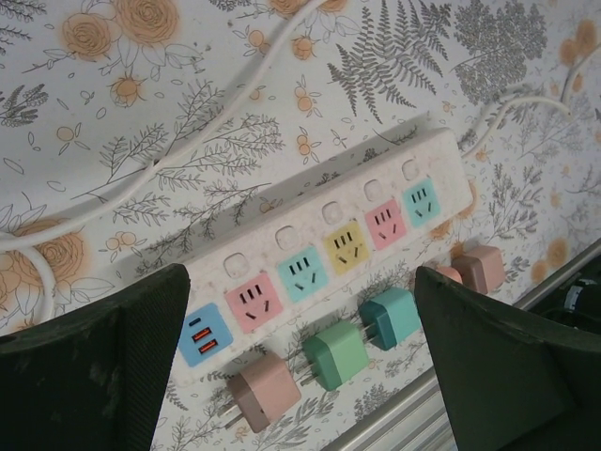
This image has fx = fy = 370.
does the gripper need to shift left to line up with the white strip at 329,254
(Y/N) N
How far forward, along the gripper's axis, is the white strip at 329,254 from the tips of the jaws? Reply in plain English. The approach depth from the fingertips to the white strip at 329,254 is about 8.6 centimeters.
